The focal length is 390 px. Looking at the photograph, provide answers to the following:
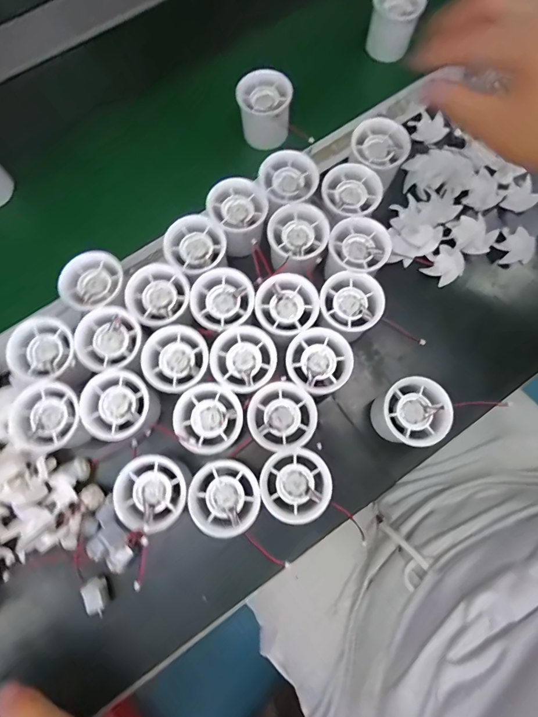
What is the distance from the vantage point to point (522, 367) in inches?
23.29

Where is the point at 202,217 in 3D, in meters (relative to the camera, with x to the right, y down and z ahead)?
(-0.062, -0.131, 0.360)

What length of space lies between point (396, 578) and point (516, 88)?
1.385 ft

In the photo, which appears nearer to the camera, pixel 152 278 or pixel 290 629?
pixel 152 278

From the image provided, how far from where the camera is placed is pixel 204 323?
34.0 centimetres

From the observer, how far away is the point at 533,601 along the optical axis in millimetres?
267

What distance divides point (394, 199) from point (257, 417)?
288 mm

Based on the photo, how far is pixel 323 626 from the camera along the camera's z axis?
42.0 cm

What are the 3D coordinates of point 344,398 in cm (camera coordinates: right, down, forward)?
(7.4, 3.9, 37.7)

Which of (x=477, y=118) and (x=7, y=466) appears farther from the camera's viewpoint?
(x=7, y=466)

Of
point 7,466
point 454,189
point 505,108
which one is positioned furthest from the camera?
point 454,189

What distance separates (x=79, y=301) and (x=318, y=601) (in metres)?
0.396

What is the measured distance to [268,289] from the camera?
1.158 feet

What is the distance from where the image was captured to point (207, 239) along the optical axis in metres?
0.365

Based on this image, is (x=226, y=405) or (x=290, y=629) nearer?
(x=226, y=405)

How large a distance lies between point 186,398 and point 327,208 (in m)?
0.223

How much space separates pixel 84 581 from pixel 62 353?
0.636 feet

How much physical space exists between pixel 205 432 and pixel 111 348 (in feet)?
0.367

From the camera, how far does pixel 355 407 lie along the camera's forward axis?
0.378m

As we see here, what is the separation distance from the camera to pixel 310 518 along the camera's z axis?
0.996ft

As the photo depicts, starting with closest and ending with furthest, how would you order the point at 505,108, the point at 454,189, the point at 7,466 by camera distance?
the point at 505,108 < the point at 7,466 < the point at 454,189

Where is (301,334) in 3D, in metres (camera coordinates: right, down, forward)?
(0.028, -0.021, 0.342)

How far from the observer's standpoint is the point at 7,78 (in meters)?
0.612
